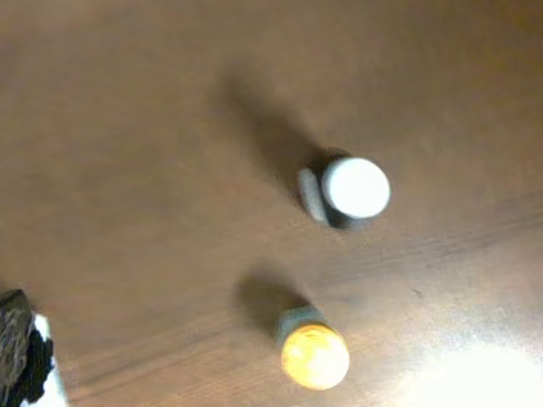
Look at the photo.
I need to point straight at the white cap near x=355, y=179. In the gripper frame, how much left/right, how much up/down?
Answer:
The gripper should go 4.4 cm right and 6.0 cm down.
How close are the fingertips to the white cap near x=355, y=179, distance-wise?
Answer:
17.8 cm, roughly.
